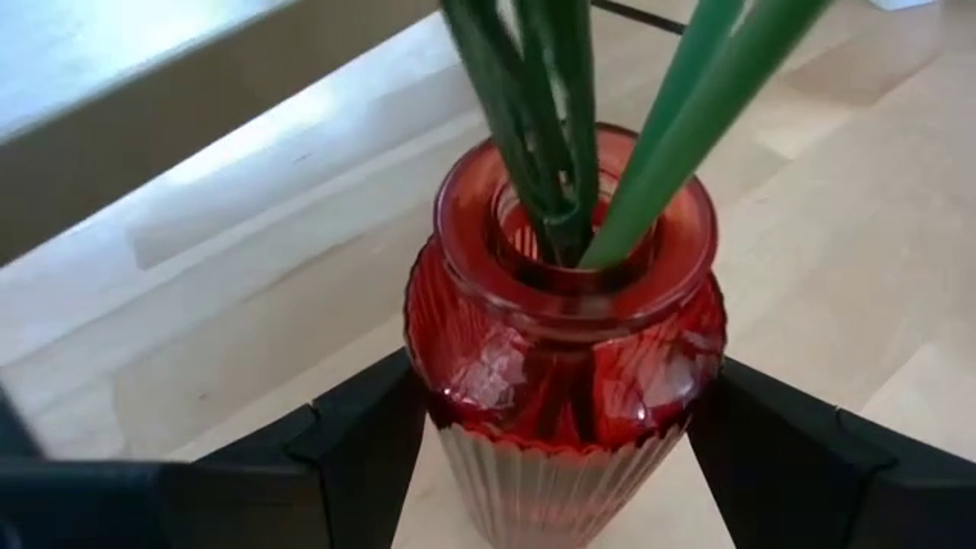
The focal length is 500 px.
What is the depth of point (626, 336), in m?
0.070
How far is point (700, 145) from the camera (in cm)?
5.6
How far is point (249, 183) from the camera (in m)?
0.253
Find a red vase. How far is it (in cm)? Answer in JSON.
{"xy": [561, 343], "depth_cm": 7.1}
